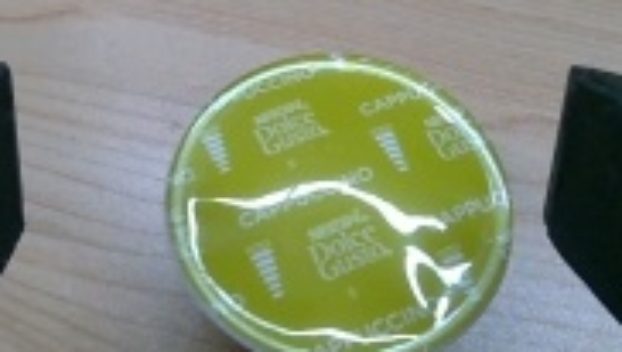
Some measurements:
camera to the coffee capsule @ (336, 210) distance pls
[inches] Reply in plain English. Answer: Looks like 4.6 in.
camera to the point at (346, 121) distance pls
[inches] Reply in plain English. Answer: Looks like 4.8 in.
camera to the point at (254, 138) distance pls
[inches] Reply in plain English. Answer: Looks like 4.7 in.
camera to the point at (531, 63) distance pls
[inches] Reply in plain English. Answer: Looks like 6.8 in.
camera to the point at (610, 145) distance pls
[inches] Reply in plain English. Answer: Looks like 3.6 in.
